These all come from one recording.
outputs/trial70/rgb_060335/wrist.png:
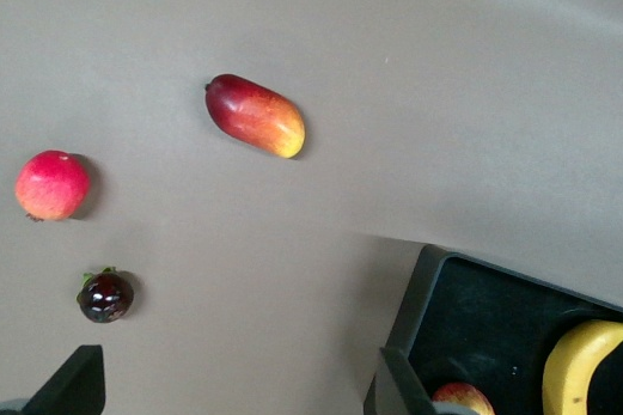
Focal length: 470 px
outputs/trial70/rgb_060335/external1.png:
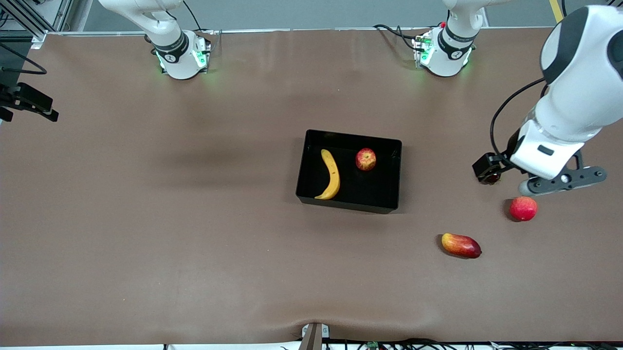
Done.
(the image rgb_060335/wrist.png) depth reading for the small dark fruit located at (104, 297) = 20.9 inches
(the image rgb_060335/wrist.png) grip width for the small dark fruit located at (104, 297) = 2.3 inches
